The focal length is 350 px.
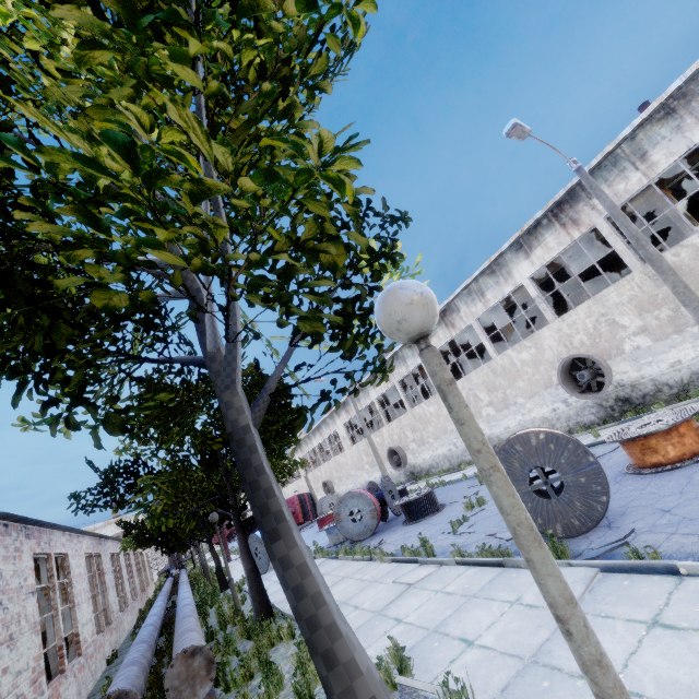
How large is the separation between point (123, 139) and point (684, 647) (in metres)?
5.97

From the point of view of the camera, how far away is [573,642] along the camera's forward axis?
1.27m

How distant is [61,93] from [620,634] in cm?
660

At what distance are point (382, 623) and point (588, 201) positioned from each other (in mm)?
17570

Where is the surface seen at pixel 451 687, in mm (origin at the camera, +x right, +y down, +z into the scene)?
(1249, 4133, 4273)

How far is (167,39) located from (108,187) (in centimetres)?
149

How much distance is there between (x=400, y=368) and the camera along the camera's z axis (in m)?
28.6

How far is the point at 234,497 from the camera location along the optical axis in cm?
1119

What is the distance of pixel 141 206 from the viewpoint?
1.97 m

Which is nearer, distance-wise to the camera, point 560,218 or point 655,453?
point 655,453

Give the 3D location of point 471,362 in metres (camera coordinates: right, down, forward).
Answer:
(14.90, 1.54, 42.75)

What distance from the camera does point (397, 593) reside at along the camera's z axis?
7.80 metres

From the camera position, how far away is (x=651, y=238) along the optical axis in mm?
27906

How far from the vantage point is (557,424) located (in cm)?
1844

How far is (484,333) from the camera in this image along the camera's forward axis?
838 inches

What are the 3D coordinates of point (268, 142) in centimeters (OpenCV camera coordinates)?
(-34, -87, 146)

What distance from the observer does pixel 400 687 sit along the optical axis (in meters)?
4.70

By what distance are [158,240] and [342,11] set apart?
5.00 feet

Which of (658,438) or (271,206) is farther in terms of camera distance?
(658,438)

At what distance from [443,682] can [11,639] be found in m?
9.24

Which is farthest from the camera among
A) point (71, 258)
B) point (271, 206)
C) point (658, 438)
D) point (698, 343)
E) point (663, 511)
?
point (698, 343)

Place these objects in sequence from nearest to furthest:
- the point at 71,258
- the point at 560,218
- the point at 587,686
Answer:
the point at 71,258 < the point at 587,686 < the point at 560,218

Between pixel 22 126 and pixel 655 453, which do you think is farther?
pixel 655 453
